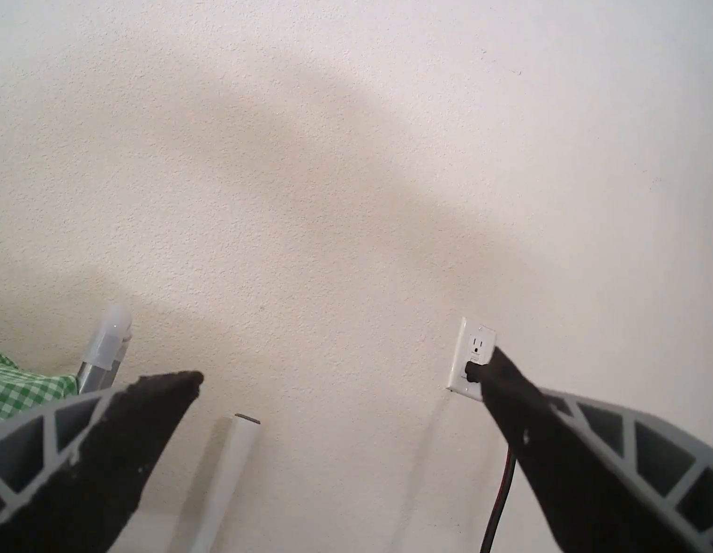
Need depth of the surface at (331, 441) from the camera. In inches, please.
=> 22.8 inches.
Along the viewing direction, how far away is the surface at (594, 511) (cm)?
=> 7.1 centimeters.
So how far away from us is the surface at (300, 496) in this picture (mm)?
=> 548 millimeters.
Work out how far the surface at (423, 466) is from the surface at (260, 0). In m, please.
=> 0.735 meters.
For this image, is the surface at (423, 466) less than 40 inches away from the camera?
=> Yes.
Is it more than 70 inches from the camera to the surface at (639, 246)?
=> No.
